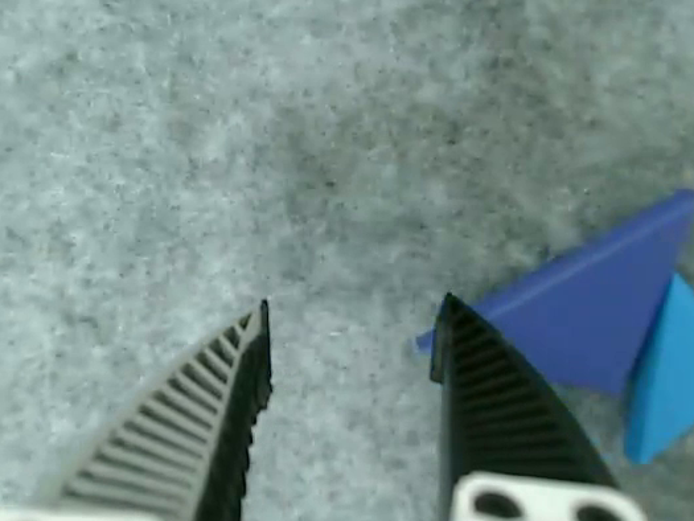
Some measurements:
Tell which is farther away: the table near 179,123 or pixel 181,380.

table near 179,123

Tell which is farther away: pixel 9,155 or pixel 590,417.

pixel 590,417

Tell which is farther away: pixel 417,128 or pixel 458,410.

pixel 417,128

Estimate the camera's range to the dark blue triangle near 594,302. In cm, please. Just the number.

12.6

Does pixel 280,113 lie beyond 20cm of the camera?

no

